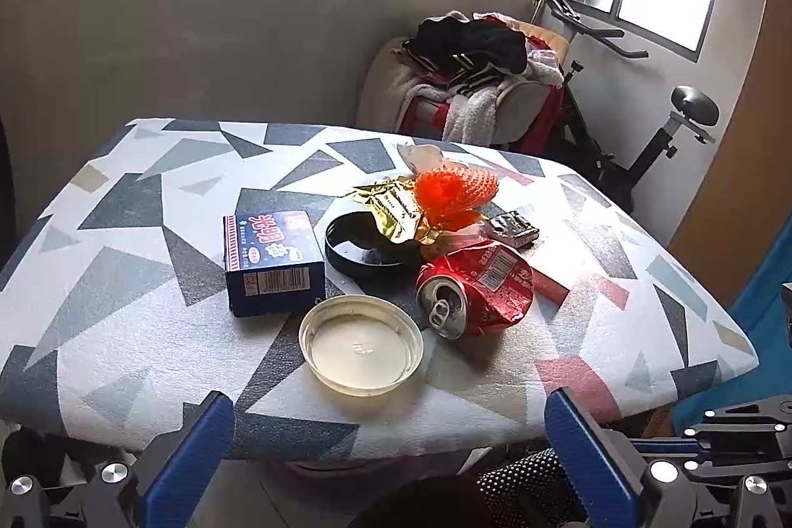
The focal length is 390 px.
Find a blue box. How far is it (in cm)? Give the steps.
Position in the image: (270, 263)
Endpoints: (224, 265), (321, 257)
Apparent span = √((321 - 224)² + (265 - 257)²) = 97 px
True span ≈ 7.6 cm
Depth = focal length · true span / apparent span = 390 · 7.6 / 97 = 30.6 cm
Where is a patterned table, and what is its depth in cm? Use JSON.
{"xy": [96, 316], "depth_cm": 25.4}
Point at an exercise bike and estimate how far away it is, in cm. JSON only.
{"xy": [670, 129], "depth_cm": 104.4}
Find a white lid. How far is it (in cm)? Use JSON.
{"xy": [362, 350], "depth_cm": 29.0}
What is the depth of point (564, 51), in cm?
113.9
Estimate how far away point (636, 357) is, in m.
0.334
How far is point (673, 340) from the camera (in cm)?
36.6
